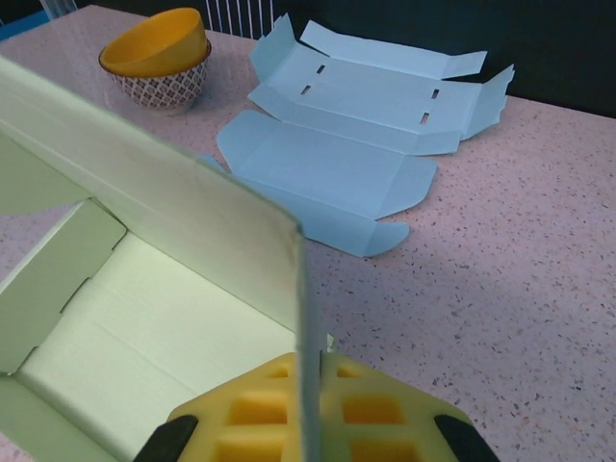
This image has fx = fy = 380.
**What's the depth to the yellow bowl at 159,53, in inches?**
Around 13.9 inches.

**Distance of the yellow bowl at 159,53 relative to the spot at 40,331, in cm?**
27.0 centimeters or so.

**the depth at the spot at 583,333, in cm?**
Roughly 25.3 centimeters.

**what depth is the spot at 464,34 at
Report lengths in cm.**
Around 43.6 centimeters.

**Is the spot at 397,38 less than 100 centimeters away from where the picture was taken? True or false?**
true

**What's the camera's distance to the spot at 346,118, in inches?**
Roughly 16.5 inches from the viewpoint.

